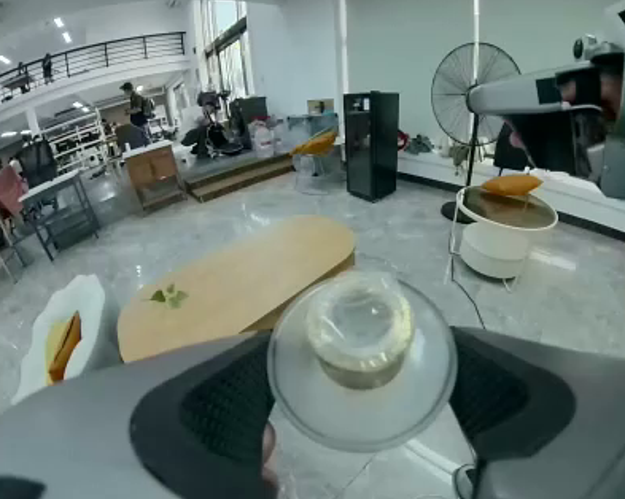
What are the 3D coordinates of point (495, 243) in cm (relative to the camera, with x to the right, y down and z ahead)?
(109.9, 0.1, 120.6)

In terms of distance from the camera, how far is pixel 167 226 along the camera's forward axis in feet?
8.56

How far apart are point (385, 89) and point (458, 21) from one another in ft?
4.03

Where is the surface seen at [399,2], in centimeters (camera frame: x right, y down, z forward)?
(90.1, -287.0, 178.0)

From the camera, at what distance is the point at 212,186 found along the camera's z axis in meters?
3.19

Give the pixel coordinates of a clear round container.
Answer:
(361, 348)

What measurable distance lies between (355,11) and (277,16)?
5.400ft

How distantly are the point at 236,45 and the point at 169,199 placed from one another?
474.9cm

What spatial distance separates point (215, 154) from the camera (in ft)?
13.29

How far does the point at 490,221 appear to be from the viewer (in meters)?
1.03

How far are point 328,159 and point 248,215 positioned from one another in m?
1.52

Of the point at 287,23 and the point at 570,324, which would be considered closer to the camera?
the point at 570,324

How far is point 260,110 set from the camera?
3905mm

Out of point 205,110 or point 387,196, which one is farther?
point 205,110

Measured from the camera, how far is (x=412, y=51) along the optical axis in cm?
203.4

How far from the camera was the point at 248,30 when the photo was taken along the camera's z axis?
147.83 inches

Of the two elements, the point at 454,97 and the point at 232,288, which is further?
the point at 454,97

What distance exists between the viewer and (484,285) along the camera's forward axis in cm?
129.1
